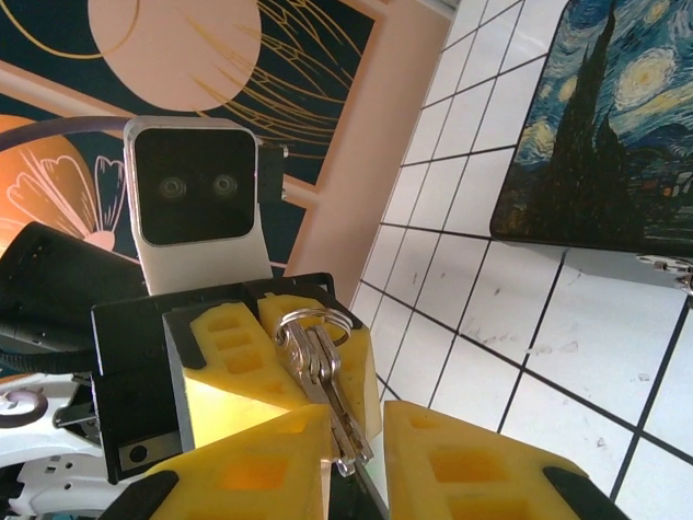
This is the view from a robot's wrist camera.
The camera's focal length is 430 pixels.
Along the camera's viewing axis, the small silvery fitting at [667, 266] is 188 mm out.
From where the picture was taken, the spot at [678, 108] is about 193 mm away.
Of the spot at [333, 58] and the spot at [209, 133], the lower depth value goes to the spot at [209, 133].
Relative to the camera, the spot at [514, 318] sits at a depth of 368 mm.
